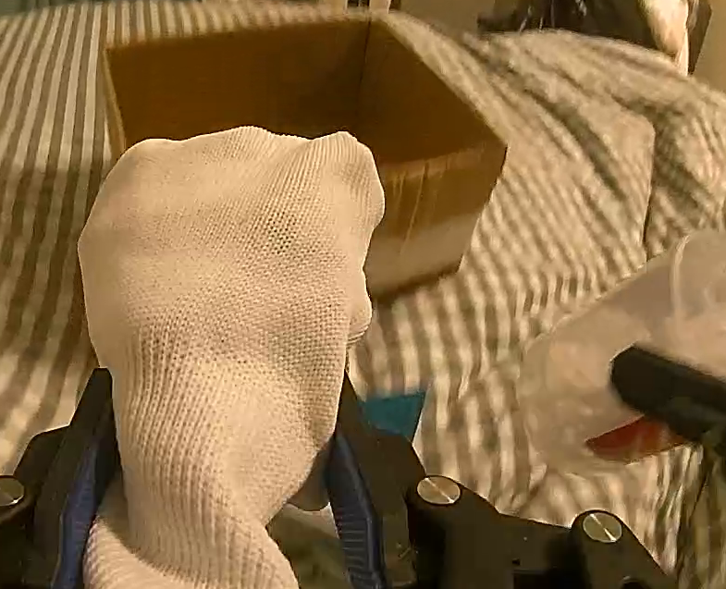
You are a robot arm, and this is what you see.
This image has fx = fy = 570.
Looking at this photo, is the surface at x=584, y=158 farther from the camera than the open cardboard box at x=421, y=212? Write 1 for yes and 0 for no.

1

Depth reading at the surface at x=133, y=332 in mm? Answer in a sentence.

The surface at x=133, y=332 appears at a camera distance of 81 mm.

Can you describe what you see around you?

A pale knitted item is held up close between my gripper's jaws, with an open cardboard box behind it. The box rests on rumpled fabric with a striped and checked pattern. On the right, a black gripper-like part is next to a translucent plastic container.

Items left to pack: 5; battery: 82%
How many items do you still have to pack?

5 items

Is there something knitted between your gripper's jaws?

Yes, there is a knitted item between my jaws.

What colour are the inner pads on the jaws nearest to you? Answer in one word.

Blue

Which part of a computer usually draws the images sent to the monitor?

The graphics processor (GPU)

